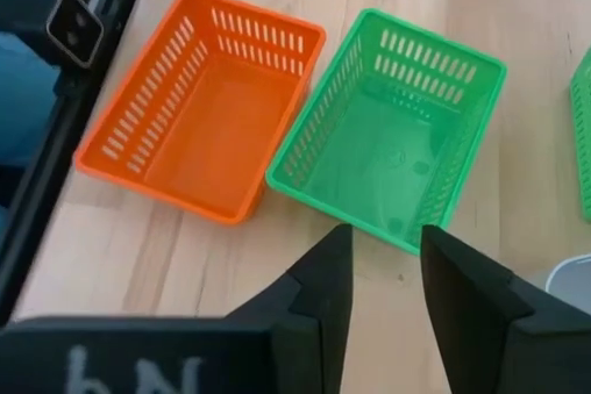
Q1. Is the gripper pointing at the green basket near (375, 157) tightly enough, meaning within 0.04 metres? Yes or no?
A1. yes

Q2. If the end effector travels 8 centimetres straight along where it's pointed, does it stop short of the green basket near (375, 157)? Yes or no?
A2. yes

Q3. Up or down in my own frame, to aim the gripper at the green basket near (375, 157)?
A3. down

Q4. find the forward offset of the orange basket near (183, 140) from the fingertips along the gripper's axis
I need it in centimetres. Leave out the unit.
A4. 19.1

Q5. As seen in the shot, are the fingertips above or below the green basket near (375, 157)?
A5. below

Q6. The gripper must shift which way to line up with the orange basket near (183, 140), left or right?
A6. left

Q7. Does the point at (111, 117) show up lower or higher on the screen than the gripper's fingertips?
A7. higher

